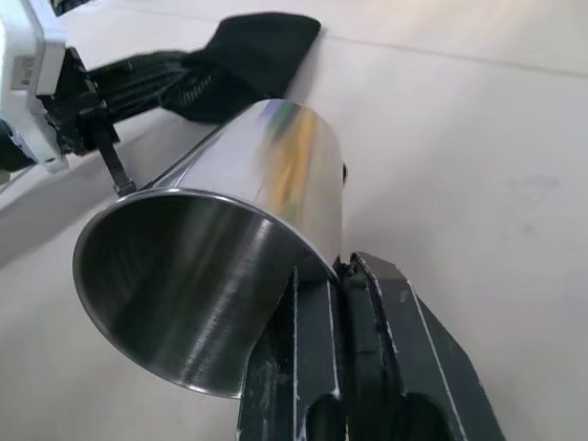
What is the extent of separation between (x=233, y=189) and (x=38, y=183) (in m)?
0.28

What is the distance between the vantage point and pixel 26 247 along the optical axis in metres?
0.26

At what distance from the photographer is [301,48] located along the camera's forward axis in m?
0.33

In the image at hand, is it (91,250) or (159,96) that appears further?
(159,96)

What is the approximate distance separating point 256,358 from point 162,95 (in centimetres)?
23.6

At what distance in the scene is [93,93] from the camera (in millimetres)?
227

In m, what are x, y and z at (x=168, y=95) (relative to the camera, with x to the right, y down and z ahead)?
(-0.081, -0.080, 0.263)

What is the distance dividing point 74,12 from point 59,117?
48.0 centimetres

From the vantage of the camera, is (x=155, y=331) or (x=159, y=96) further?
(x=159, y=96)

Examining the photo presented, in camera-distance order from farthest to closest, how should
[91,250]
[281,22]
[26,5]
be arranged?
[281,22] → [26,5] → [91,250]

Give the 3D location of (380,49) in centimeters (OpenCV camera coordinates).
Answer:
(6.7, -13.1, 31.6)

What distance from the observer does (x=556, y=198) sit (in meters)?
0.18

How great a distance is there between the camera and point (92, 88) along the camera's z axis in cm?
22.7

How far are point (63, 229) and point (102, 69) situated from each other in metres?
0.10

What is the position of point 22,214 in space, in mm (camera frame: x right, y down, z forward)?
(-188, -4, 280)

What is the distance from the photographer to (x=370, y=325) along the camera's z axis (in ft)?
0.22

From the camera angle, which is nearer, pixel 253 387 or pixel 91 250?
pixel 253 387

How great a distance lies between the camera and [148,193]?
77 mm

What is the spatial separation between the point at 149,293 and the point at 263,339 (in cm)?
5.5

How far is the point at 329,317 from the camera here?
0.223ft

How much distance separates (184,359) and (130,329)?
1.8 centimetres

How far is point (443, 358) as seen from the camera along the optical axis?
0.203 feet

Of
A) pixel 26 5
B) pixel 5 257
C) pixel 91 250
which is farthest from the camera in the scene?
pixel 5 257
